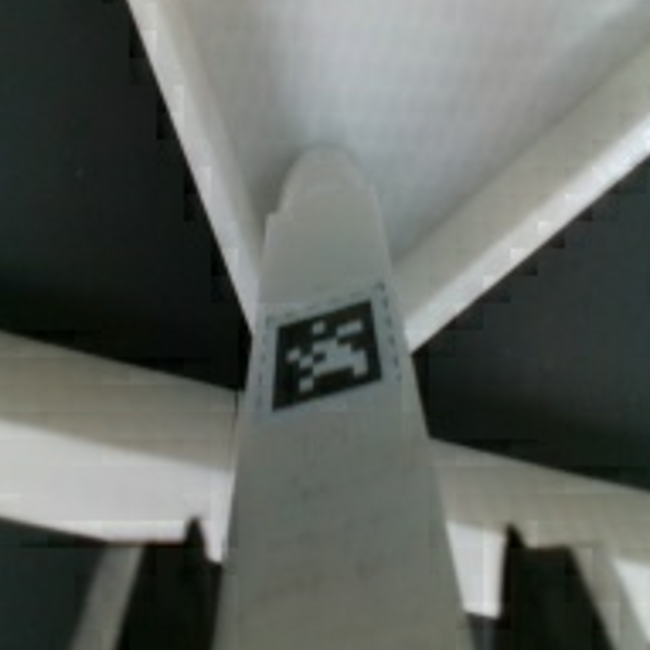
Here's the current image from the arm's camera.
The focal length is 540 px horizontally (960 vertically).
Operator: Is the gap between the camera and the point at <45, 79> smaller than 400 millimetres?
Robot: yes
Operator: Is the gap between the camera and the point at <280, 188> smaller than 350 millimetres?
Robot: yes
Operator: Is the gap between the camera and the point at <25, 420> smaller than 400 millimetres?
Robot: yes
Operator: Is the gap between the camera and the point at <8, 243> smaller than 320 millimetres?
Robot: yes
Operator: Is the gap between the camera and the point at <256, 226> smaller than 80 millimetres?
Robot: no
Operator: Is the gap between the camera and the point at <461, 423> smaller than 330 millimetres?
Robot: yes
